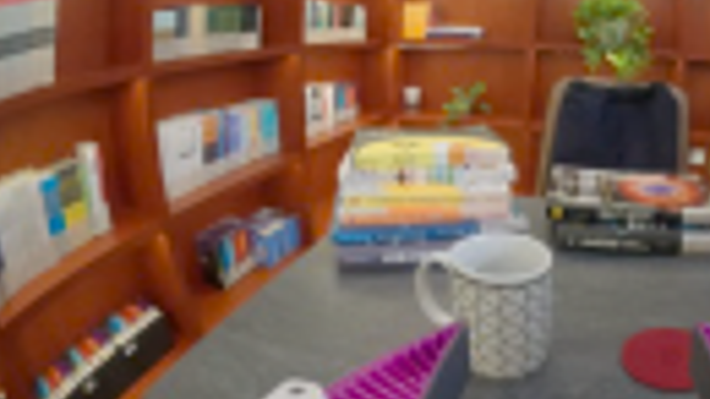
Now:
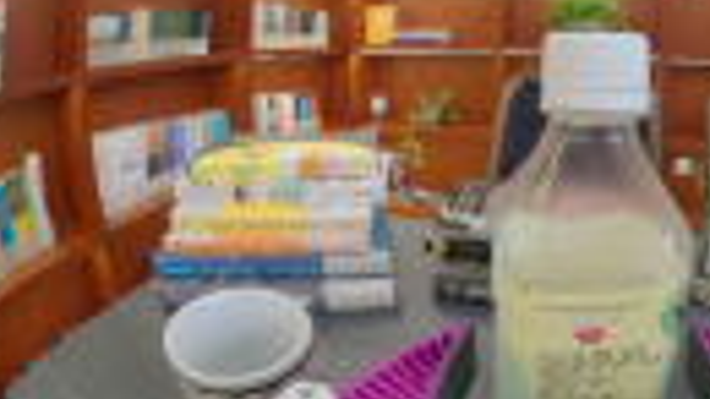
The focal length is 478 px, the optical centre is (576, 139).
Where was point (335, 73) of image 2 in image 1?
[371, 65]
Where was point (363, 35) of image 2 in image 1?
[400, 30]
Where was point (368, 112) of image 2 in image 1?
[402, 101]
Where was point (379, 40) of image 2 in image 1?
[416, 35]
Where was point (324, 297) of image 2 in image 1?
hidden
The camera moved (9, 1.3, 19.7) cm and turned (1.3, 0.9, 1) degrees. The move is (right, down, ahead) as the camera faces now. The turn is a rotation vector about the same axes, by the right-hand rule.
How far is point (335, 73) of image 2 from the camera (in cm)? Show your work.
Match in image 1: (371, 65)
Lens distortion: too large to triangulate
Depth by eye ≈ 244.4 cm
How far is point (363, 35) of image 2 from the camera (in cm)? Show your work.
Match in image 1: (400, 30)
Lens distortion: too large to triangulate
Depth by eye ≈ 241.8 cm
